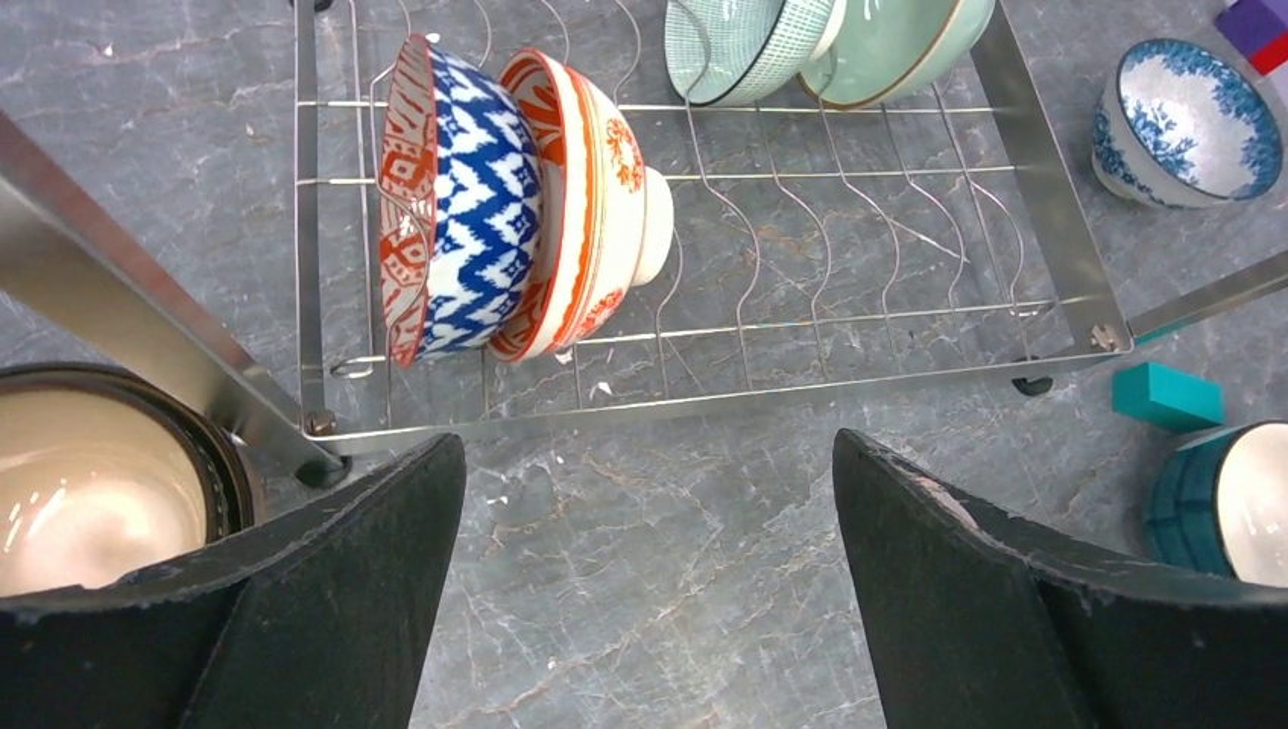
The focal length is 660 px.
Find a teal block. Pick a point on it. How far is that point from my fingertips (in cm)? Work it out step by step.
Where the fingertips would meet: pixel (645, 448), depth ≈ 14.9 cm
Teal block: pixel (1168, 398), depth ≈ 36.9 cm
Forward = object depth − fingertip depth = 36.9 − 14.9 = 22.0 cm
Right of the fingertips ≈ 29.4 cm
Down from the fingertips ≈ 0.0 cm
Straight-line distance = √(forward² + right² + down²) = √(22.0² + 29.4² + 0.0²) = 36.7 cm
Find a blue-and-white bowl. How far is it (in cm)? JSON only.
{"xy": [1186, 148], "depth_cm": 44.5}
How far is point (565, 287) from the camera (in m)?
0.212
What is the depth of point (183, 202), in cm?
31.3
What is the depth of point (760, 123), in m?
0.400
